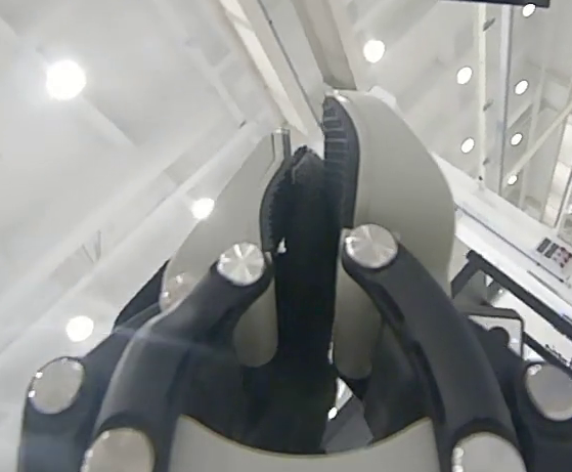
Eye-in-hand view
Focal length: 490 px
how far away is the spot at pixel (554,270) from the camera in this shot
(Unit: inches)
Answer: 183.1 in
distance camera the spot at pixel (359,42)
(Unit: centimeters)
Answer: 389.9 cm
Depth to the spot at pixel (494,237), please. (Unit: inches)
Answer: 191.4 in
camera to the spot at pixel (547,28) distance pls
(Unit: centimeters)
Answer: 504.2 cm
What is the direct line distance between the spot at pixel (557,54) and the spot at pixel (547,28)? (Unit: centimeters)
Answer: 47.3 cm
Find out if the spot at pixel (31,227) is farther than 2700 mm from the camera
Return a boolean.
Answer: True
